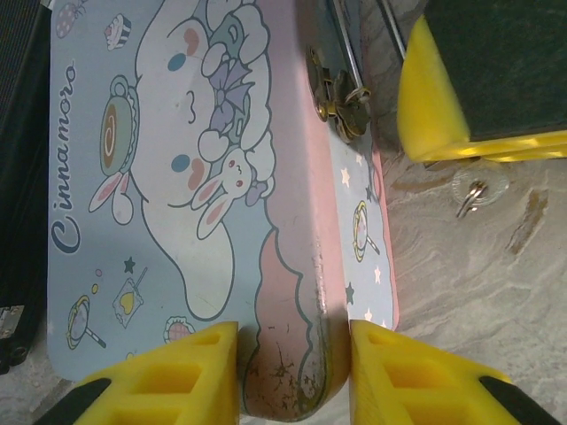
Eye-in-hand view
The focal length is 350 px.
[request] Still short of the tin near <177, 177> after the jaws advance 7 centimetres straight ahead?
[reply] No
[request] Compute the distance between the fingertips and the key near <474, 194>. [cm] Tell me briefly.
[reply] Looks like 9.0 centimetres.
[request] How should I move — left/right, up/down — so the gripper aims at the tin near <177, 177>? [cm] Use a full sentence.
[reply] Move 3.8 centimetres to the left and 3.3 centimetres up to align with the tin near <177, 177>.
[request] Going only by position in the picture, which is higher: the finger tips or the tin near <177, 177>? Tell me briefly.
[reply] The tin near <177, 177> is higher in the picture.
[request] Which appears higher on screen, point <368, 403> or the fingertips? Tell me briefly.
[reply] In the image, the fingertips appear higher than point <368, 403>.
